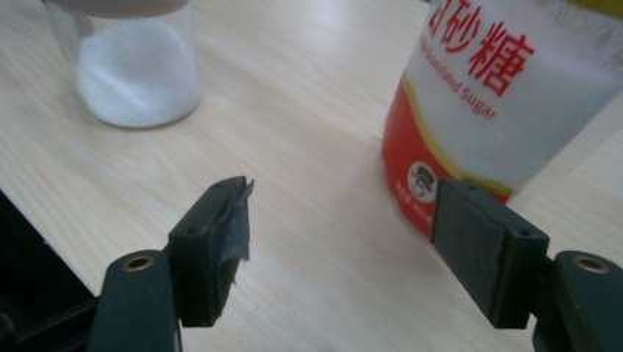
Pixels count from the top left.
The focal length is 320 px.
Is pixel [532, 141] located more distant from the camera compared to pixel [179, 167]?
no
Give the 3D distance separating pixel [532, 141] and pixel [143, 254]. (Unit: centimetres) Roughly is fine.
approximately 14 cm
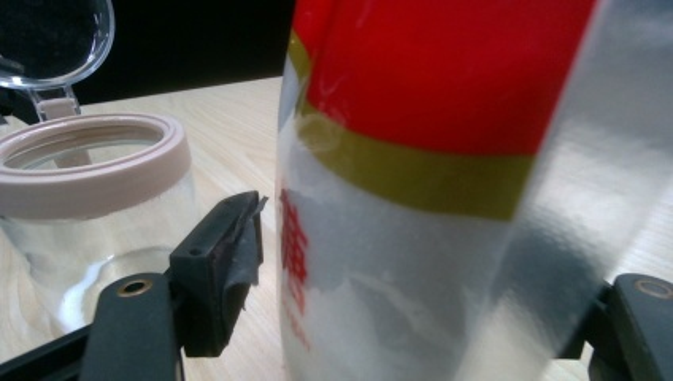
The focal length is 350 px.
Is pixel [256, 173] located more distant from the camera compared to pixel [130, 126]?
yes
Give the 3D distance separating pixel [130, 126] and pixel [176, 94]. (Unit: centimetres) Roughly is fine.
approximately 42 cm
